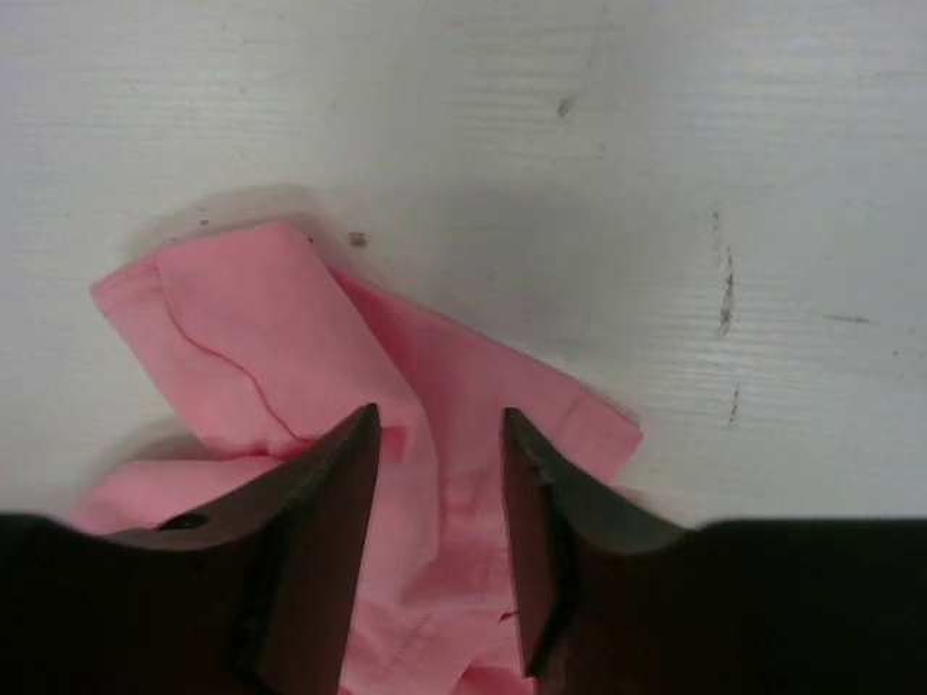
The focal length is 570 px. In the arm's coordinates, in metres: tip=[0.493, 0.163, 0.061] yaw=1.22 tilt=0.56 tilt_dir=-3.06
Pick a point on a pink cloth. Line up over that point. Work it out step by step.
Pink cloth: at (262, 343)
Spot straight below the gripper: (474, 365)
Offset right in the picture ≈ -0.063 m
Offset up in the picture ≈ 0.008 m
Picture right, in the arm's axes = (cos(yaw), sin(yaw)) = (cos(1.22), sin(1.22)) = (0.344, 0.939)
Picture up, in the arm's axes = (-sin(yaw), cos(yaw)) = (-0.939, 0.344)
Move = offset right * picture right + offset up * picture up = -0.063 * (0.344, 0.939) + 0.008 * (-0.939, 0.344) = (-0.029, -0.056) m
Target = tip + move = (0.493, 0.163) + (-0.029, -0.056) = (0.464, 0.107) m
Distance to move = sqrt((-0.029)^2 + (-0.056)^2) = 0.063 m
Lined up already (within 0.02 m)? 0.063 >= 0.02, so no
